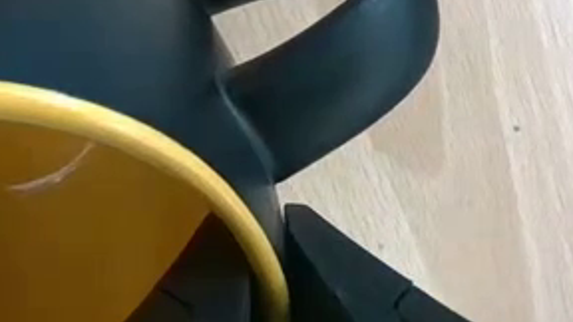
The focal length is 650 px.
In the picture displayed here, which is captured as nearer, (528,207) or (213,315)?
(213,315)

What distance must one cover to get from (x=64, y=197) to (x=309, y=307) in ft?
0.275

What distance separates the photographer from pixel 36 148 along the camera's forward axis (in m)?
0.148

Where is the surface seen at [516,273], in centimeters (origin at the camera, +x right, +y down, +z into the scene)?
(7.1, 3.5, 21.3)

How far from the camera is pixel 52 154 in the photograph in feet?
0.488

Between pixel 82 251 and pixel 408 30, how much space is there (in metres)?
0.089

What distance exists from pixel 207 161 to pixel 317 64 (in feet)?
0.080

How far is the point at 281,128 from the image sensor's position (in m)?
0.095

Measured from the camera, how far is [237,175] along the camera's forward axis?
0.084 meters

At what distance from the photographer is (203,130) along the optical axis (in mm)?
82

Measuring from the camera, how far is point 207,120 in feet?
0.278

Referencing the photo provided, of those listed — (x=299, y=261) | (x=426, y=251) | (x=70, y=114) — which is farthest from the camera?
(x=426, y=251)

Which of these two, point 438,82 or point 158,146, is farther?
point 438,82

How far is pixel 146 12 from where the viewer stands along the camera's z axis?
0.291 feet

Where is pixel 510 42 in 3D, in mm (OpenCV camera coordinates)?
(67, -36, 201)

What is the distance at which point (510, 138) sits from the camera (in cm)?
20.6
